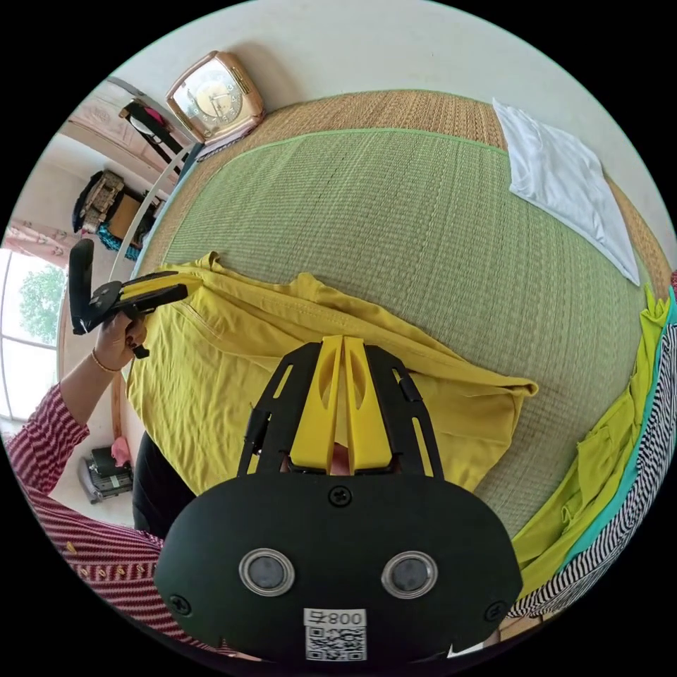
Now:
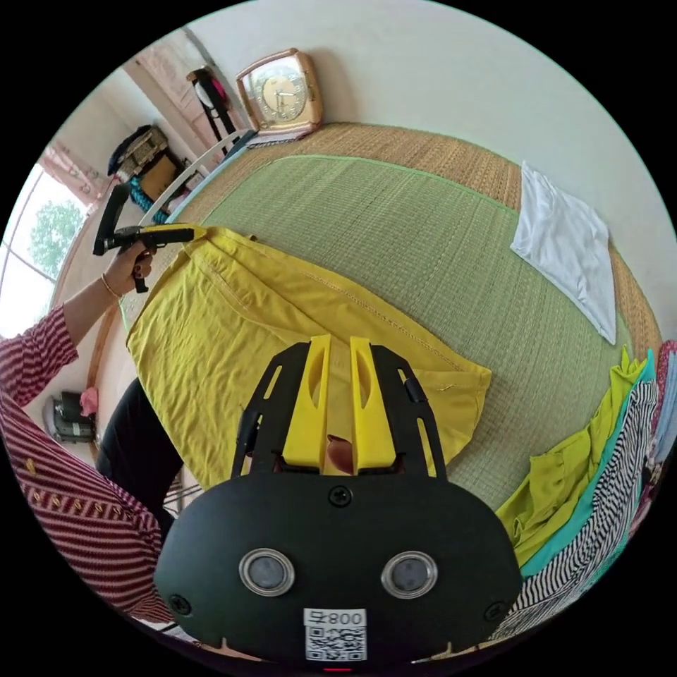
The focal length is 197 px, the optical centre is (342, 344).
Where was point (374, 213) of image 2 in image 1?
[337, 187]
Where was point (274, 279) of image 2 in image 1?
[242, 296]
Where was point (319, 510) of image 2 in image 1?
on the gripper
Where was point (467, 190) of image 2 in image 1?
[441, 136]
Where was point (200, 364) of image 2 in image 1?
[194, 407]
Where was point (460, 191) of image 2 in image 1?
[434, 138]
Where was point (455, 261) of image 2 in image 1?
[450, 220]
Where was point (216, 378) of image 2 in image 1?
[212, 419]
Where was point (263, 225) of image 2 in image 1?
[222, 236]
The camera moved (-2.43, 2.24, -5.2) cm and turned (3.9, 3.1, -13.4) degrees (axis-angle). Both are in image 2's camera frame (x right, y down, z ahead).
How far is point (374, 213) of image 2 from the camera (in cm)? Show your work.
In image 1: (337, 187)
Lens distortion: too large to triangulate
Estimated depth ≈ 29.0 cm
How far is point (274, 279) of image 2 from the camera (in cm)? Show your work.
In image 1: (242, 296)
Lens distortion: too large to triangulate
Estimated depth ≈ 29.3 cm
